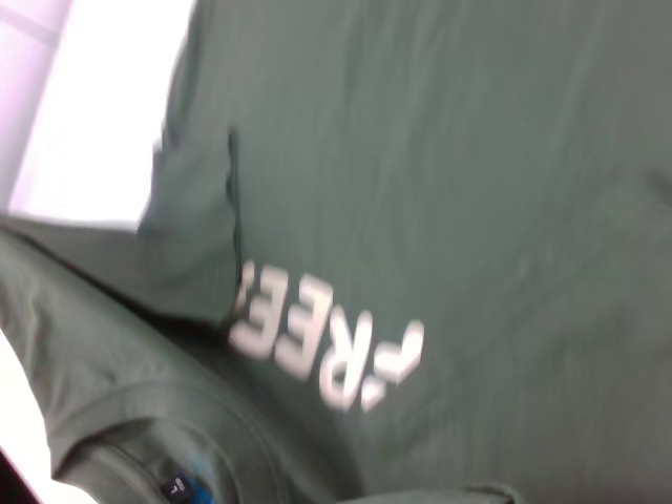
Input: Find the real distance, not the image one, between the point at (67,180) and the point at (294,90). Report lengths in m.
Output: 0.363
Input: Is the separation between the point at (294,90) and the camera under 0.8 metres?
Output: yes
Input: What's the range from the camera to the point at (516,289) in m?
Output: 0.306
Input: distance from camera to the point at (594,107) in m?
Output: 0.298
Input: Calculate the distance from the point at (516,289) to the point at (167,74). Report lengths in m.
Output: 0.428
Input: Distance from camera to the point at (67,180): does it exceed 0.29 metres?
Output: yes
